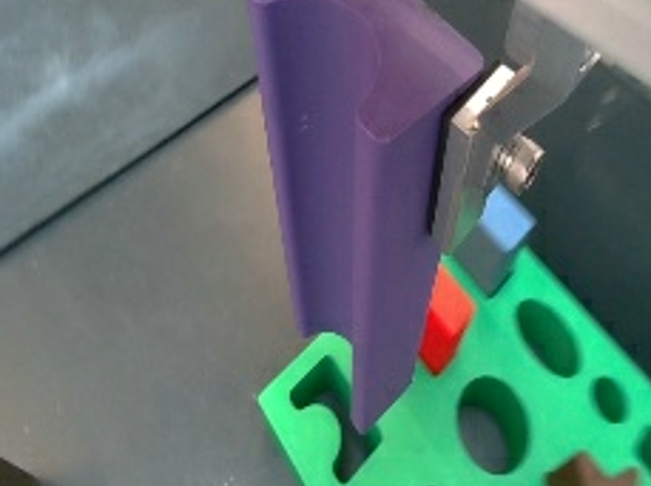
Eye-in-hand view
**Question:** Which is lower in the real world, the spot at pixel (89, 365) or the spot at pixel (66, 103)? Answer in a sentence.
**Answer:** Of the spot at pixel (89, 365) and the spot at pixel (66, 103), the spot at pixel (89, 365) is lower.

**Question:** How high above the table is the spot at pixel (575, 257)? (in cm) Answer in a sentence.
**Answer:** The spot at pixel (575, 257) is 2.6 centimeters above the table.

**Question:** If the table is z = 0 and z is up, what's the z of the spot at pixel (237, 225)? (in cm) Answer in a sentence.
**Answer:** Measured up from the table, the spot at pixel (237, 225) is at 0.0 centimeters.

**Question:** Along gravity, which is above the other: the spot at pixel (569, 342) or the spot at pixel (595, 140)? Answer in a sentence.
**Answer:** Of the spot at pixel (569, 342) and the spot at pixel (595, 140), the spot at pixel (595, 140) is higher.

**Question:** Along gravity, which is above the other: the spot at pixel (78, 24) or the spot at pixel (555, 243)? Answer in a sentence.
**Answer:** Of the spot at pixel (78, 24) and the spot at pixel (555, 243), the spot at pixel (78, 24) is higher.

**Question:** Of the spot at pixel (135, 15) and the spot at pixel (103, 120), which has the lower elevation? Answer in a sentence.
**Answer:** Of the spot at pixel (135, 15) and the spot at pixel (103, 120), the spot at pixel (103, 120) is lower.

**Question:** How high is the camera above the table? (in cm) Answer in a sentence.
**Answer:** The camera is 35.9 centimeters above the table.

